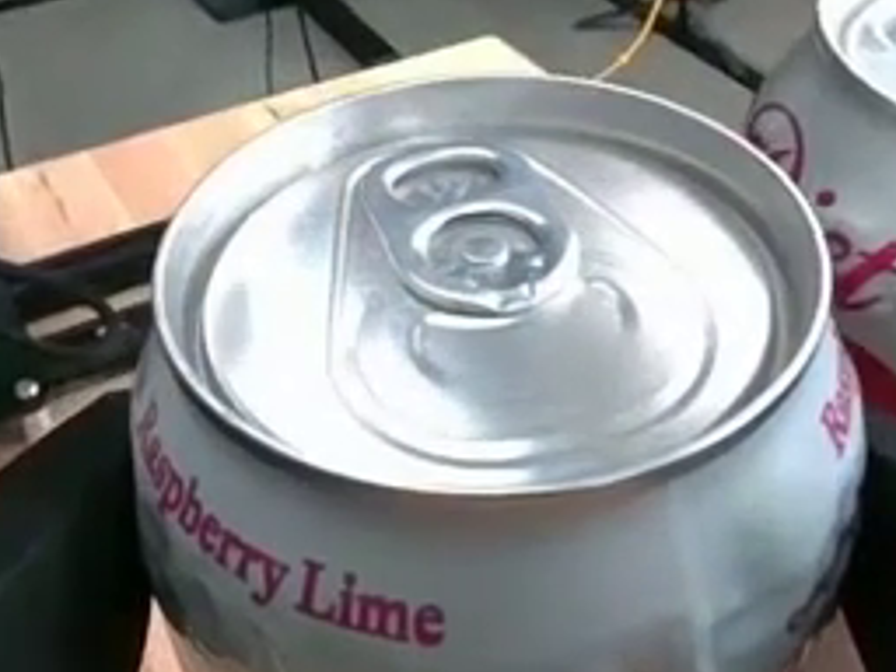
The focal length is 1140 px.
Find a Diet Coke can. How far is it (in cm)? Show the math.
Position in the image: (502, 411)
Edge pixels: (138, 477), (859, 477)
Size in the image = 859 - 138 = 721 px
Actual size ≈ 5.6 cm
Distance = focal length × actual size / size in the image = 1140 × 5.6 / 721 = 8.9 cm
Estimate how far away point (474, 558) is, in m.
0.076
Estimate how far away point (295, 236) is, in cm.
9.6
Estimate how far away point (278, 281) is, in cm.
9.3
